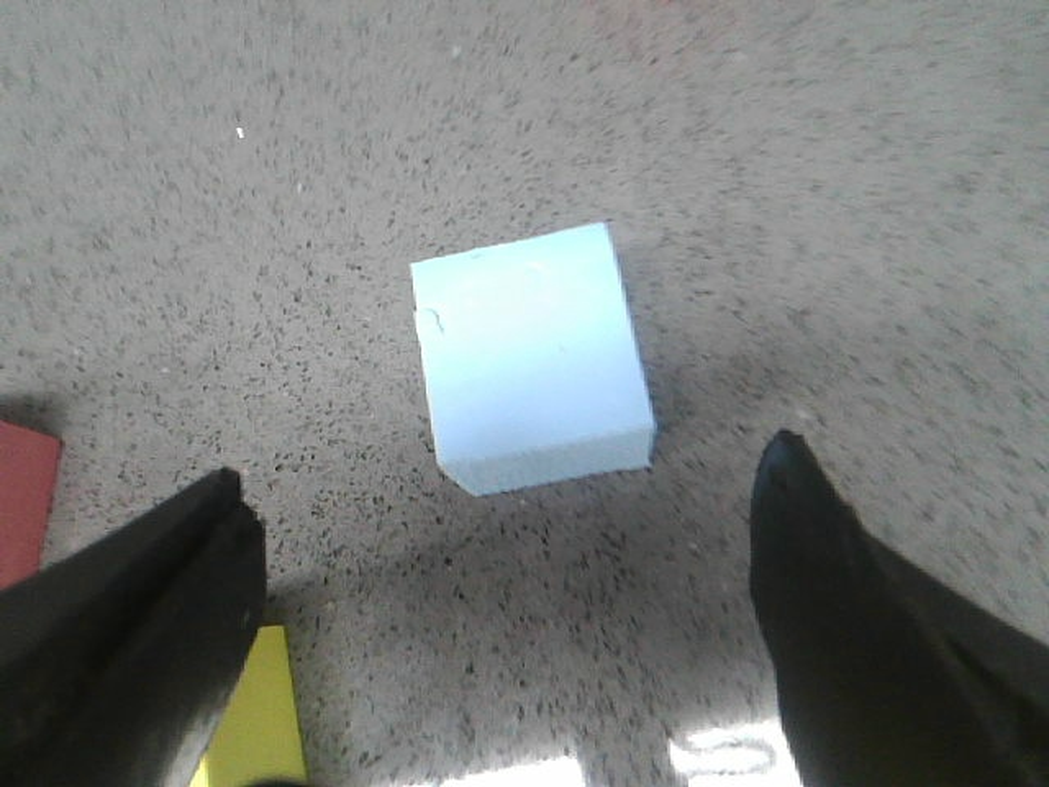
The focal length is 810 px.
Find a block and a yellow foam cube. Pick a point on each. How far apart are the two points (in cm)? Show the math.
Block: at (536, 394), depth ≈ 21.2 cm
Yellow foam cube: at (256, 745), depth ≈ 22.2 cm
Offset across the image ≈ 12.2 cm
Depth offset = 22.2 - 21.2 = 1.0 cm
Distance = sqrt(offset across the image^2 + depth offset^2) = sqrt(12.2^2 + 1.0^2) = 12.2 cm
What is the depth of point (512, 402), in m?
0.21
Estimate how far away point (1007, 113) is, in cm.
28.4
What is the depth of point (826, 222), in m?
0.28
